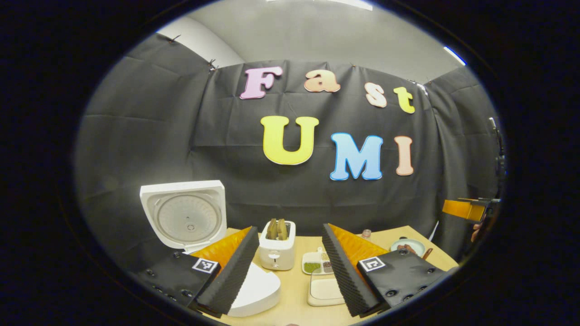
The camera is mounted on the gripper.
What distance separates the rice cooker @ [190, 226] from the spot at pixel [329, 189]? Give it in centimetres. Format: JSON Answer: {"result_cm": 78.2}
From the camera, how far is the toaster @ [277, 251]? Give it in centimetres. Format: JSON Answer: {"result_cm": 44.2}
How far would I have to move to get from the toaster @ [277, 251] to the spot at pixel [317, 195] in a straight line? Give it in centimetres. Format: JSON Answer: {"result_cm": 51.2}
